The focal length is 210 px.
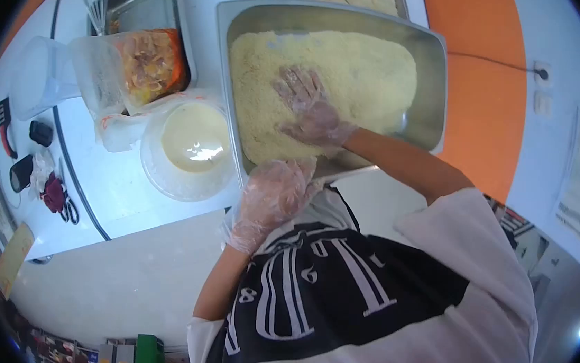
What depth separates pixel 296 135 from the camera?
0.426 meters

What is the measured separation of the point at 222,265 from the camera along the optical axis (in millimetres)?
328

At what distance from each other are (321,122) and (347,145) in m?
0.073

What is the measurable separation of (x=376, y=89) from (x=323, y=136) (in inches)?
7.33

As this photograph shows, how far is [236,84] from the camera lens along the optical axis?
368mm

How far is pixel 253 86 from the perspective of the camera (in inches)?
14.99

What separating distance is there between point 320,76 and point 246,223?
338 mm

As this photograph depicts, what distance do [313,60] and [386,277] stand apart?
1.403 feet

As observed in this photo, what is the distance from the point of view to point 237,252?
0.326m

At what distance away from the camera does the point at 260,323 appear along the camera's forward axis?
20.4 centimetres

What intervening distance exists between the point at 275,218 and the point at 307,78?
0.291m

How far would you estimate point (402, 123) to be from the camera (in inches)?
21.57

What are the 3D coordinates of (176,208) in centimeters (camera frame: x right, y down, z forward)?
(-27.5, 6.5, 46.1)

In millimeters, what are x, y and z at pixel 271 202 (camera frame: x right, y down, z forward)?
(-28, 31, 318)

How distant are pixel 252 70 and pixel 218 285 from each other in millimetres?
404

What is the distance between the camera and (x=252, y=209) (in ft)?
1.068

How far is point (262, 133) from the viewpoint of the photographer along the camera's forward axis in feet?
1.395

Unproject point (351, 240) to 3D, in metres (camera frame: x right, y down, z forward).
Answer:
(0.098, 0.093, 0.318)
